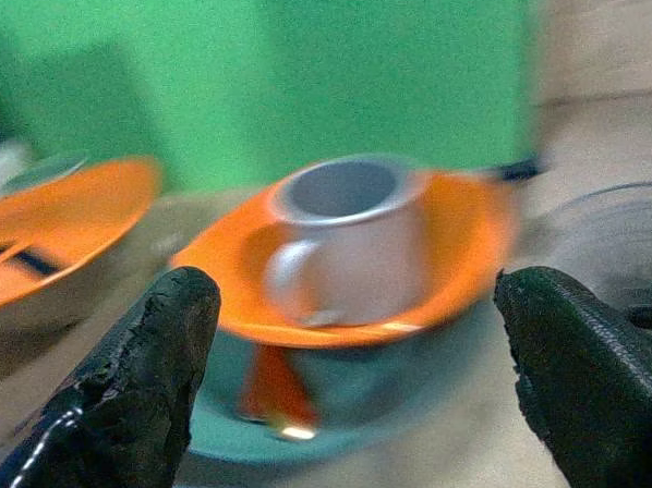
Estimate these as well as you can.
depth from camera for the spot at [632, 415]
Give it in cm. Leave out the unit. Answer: 6.0
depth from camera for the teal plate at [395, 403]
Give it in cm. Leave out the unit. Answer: 20.0
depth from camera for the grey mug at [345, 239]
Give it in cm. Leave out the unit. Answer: 21.3
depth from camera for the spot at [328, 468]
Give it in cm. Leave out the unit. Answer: 19.4
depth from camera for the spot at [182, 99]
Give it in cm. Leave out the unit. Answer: 45.3
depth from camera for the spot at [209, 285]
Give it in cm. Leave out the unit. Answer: 9.5
